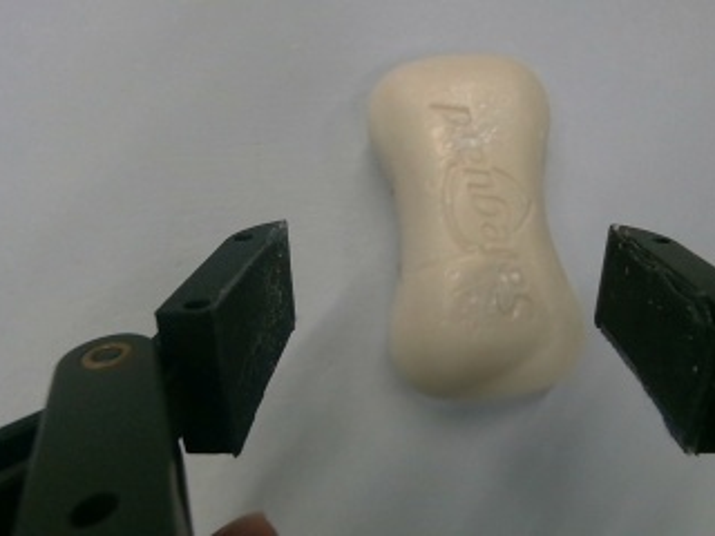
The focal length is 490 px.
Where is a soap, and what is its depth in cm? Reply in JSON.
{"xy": [485, 331], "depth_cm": 11.7}
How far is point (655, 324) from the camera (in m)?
0.087
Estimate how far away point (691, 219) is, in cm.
15.9
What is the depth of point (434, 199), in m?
0.123
